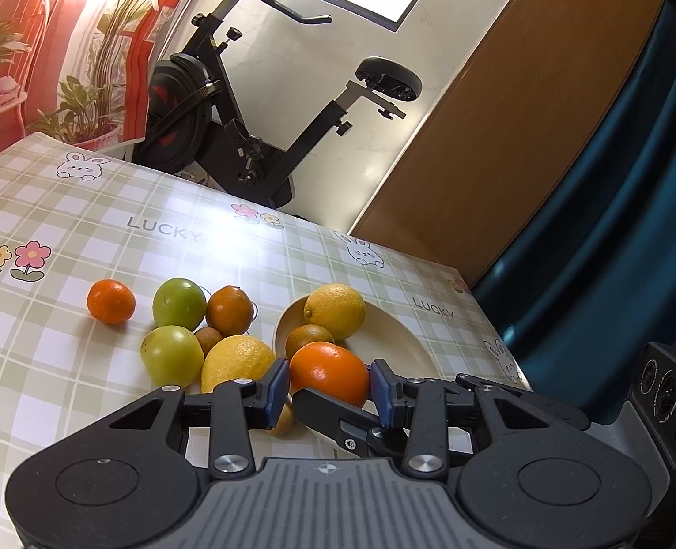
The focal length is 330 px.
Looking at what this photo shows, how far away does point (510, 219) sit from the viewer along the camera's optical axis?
65.7 cm

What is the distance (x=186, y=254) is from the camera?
328 mm

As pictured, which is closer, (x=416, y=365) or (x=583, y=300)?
(x=416, y=365)

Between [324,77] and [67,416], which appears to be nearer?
[67,416]

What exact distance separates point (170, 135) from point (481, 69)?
104.1cm

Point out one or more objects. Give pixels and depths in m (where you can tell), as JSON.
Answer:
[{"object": "exercise bike", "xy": [247, 136], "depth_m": 0.853}, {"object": "small brownish orange", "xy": [305, 337]}, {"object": "mandarin", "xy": [111, 300], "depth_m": 0.208}, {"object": "big lemon", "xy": [237, 360], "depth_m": 0.206}, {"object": "cream plate", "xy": [392, 343], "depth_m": 0.373}]

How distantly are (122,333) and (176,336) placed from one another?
6.5cm

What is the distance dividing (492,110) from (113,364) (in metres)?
0.725

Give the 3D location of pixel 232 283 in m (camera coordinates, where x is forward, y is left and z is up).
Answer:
(0.335, 0.111, -0.009)

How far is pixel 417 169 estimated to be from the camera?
0.661 meters

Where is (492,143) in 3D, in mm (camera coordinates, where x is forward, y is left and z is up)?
(592, -319, 273)

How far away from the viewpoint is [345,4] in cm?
102.8

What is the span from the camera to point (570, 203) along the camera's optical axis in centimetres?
56.5

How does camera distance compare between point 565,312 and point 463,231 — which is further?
point 463,231

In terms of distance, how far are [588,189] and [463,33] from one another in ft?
2.755

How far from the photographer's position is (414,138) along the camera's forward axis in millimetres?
636

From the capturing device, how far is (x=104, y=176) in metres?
0.346

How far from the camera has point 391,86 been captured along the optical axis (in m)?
0.833
